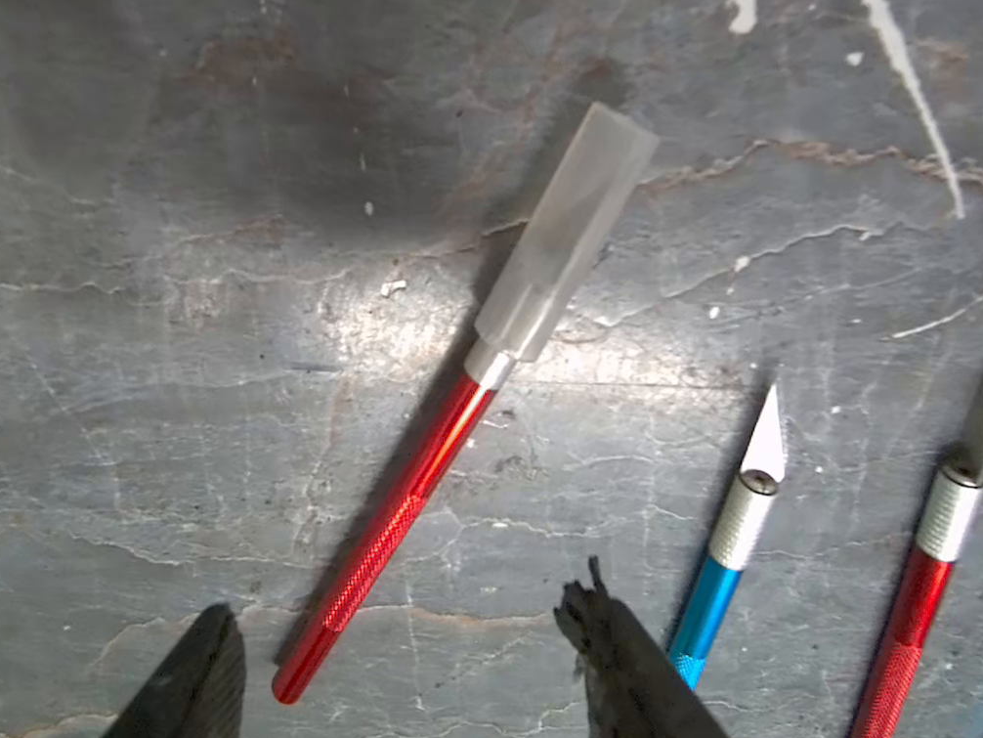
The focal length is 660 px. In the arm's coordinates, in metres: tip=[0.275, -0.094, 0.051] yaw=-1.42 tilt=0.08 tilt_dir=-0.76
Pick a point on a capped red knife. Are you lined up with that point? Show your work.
Capped red knife: at (392, 519)
Spot straight below the gripper: (403, 485)
Gap right in the image ≈ -0.002 m
Gap up in the image ≈ -0.008 m
Image right, in the arm's axes = (cos(yaw), sin(yaw)) = (cos(-1.42), sin(-1.42)) = (0.150, -0.989)
Image up, in the arm's axes = (-sin(yaw), cos(yaw)) = (0.989, 0.150)
Move = gap right · image right + gap up · image up = -0.002 · (0.150, -0.989) + (-0.008) · (0.989, 0.150) = (-0.008, 0.001) m
Goal = tip + move = (0.275, -0.094) + (-0.008, 0.001) = (0.267, -0.093) m
Length of the move = √((-0.008)² + 0.001²) = 0.008 m
Lined up (within 0.02 m)? 0.008 < 0.02, so yes
